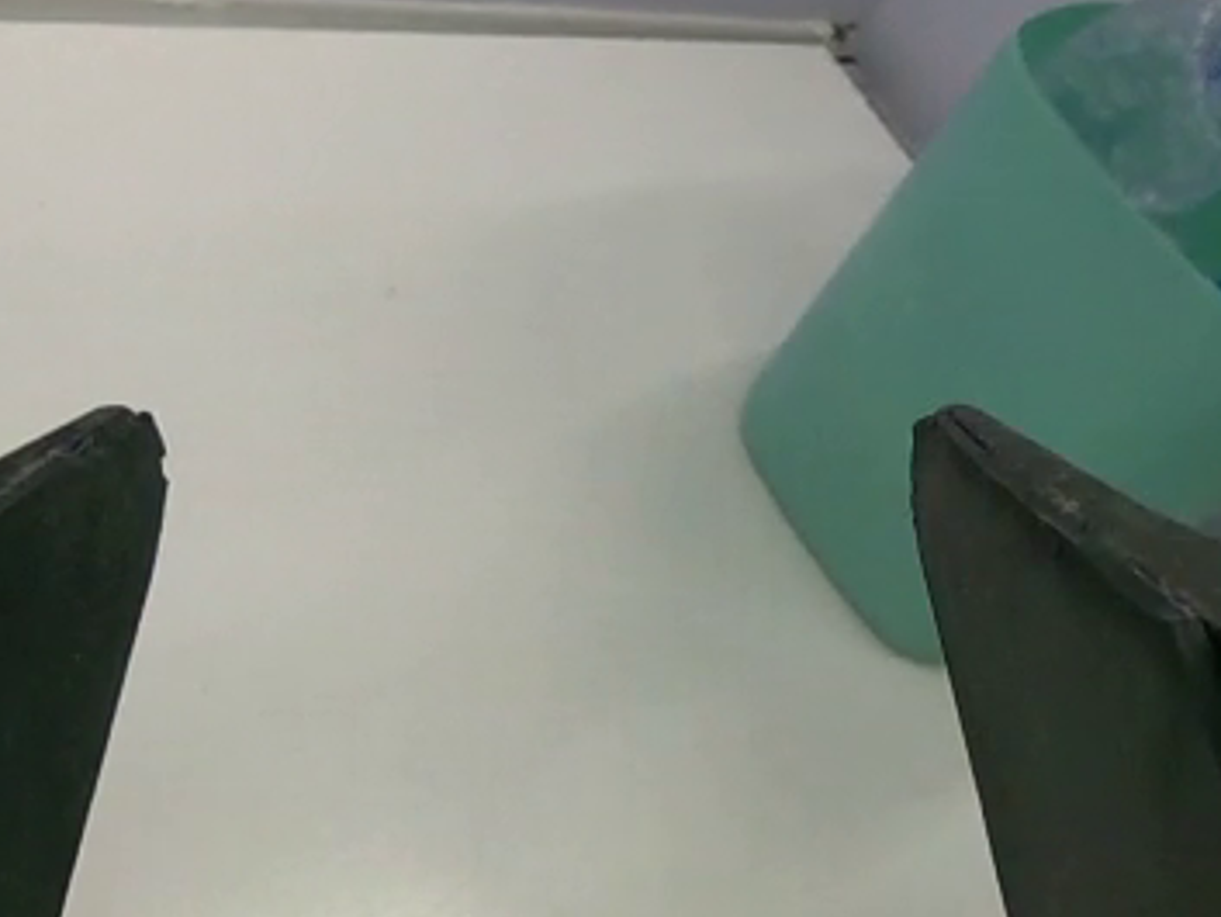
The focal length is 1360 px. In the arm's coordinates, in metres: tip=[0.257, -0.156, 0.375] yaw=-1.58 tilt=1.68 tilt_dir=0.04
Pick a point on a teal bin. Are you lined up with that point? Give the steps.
Teal bin: at (1008, 285)
Spot straight below the gripper: below the picture
Error right in the picture ≈ 0.271 m
Error up in the picture ≈ 0.300 m
Picture right, in the arm's axes = (cos(yaw), sin(yaw)) = (cos(-1.58), sin(-1.58)) = (-0.009, -1.000)
Picture up, in the arm's axes = (-sin(yaw), cos(yaw)) = (1.000, -0.009)
Move = error right × picture right + error up × picture up = 0.271 × (-0.009, -1.000) + 0.300 × (1.000, -0.009) = (0.298, -0.274) m
Goal = tip + move = (0.257, -0.156) + (0.298, -0.274) = (0.555, -0.430) m
Distance to move = √(0.298² + (-0.274)²) = 0.405 m
Lined up (within 0.02 m)? 0.405 ≥ 0.02, so no
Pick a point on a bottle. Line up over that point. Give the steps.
Bottle: at (1184, 84)
Spot straight below the gripper: below the picture
Error right in the picture ≈ 0.252 m
Error up in the picture ≈ 0.278 m
Picture right, in the arm's axes = (cos(yaw), sin(yaw)) = (cos(-1.58), sin(-1.58)) = (-0.009, -1.000)
Picture up, in the arm's axes = (-sin(yaw), cos(yaw)) = (1.000, -0.009)
Move = error right × picture right + error up × picture up = 0.252 × (-0.009, -1.000) + 0.278 × (1.000, -0.009) = (0.276, -0.255) m
Goal = tip + move = (0.257, -0.156) + (0.276, -0.255) = (0.533, -0.411) m
Distance to move = √(0.276² + (-0.255)²) = 0.376 m
Lined up to begin with (within 0.02 m)? 0.376 ≥ 0.02, so no
